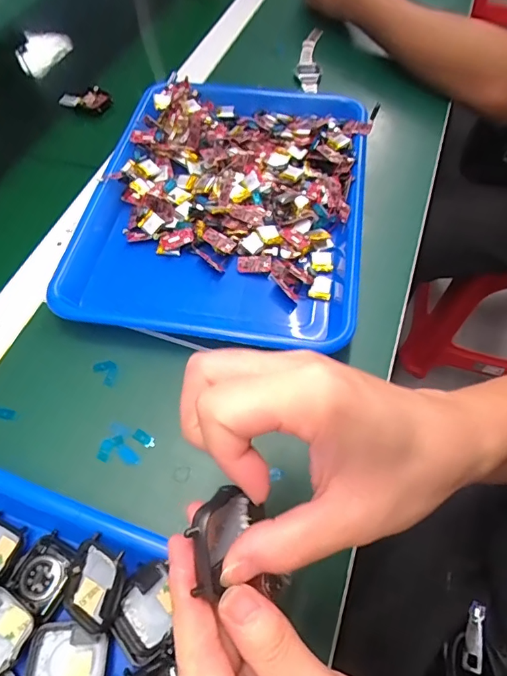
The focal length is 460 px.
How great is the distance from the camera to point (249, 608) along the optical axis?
0.177 m

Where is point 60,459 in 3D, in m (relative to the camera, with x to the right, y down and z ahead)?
(-0.138, 0.087, 0.326)

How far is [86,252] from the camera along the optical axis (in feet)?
1.353

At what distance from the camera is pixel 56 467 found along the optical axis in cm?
32.3

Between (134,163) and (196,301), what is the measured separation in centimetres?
17.4

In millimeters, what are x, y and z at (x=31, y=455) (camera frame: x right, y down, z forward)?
(-160, 84, 328)

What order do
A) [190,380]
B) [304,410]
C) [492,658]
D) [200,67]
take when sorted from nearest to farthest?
1. [304,410]
2. [190,380]
3. [492,658]
4. [200,67]

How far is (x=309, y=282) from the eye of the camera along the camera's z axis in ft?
1.269

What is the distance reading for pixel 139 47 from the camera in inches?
47.28

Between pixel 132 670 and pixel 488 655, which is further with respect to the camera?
pixel 488 655

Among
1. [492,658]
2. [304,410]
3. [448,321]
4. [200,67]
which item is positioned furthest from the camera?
[448,321]

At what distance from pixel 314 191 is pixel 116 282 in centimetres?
20.1

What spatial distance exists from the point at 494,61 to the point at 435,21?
0.108 metres

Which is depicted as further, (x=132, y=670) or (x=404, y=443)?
(x=132, y=670)

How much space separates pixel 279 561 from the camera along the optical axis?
17.8 cm

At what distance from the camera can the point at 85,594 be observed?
0.270 meters

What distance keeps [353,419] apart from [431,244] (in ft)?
2.104

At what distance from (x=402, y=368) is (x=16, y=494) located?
0.987 m

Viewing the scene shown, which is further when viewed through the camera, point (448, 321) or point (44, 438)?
point (448, 321)

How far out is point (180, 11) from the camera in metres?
1.228

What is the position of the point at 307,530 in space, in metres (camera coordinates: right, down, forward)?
(0.021, 0.076, 0.180)

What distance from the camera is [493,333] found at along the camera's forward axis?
46.50 inches

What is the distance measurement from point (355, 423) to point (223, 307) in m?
0.230
